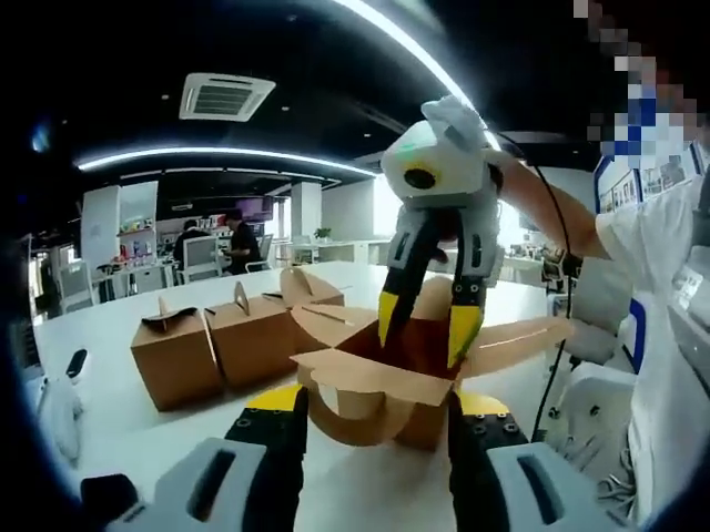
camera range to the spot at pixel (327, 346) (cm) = 18.7
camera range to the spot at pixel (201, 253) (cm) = 204.9
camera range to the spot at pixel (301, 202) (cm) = 527.7
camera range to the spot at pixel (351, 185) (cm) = 537.7
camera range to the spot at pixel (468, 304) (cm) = 15.6
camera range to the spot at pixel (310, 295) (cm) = 31.4
